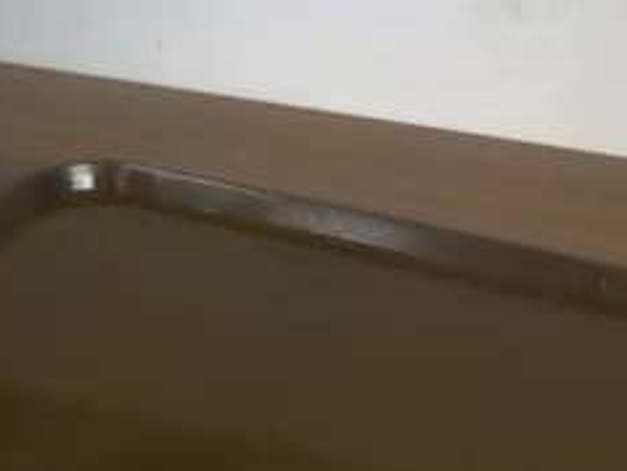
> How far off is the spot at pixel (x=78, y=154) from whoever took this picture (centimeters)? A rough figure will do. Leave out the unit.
57
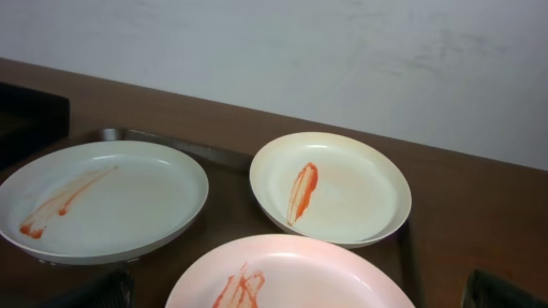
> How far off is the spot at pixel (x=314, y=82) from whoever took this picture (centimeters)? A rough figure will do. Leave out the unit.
58
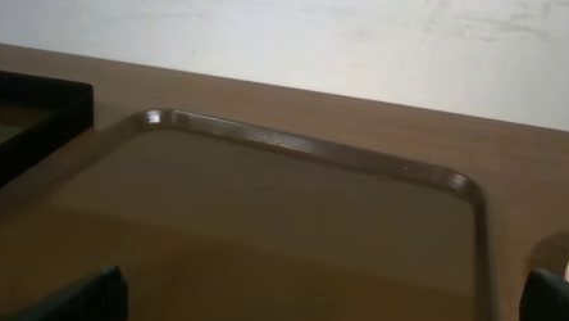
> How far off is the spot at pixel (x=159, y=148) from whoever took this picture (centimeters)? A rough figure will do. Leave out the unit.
47
